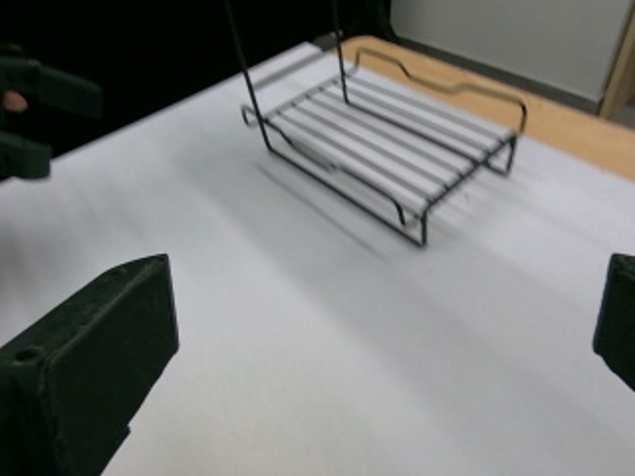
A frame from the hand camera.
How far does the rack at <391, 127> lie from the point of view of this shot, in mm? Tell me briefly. About 422 millimeters.
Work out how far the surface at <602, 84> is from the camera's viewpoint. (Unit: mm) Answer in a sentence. I'd estimate 1239 millimeters.
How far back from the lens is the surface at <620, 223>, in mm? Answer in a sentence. The depth is 298 millimeters.
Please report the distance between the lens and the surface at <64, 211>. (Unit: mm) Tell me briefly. Around 412 millimeters.
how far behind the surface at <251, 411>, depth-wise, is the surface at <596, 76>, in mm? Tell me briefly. by 984 millimeters
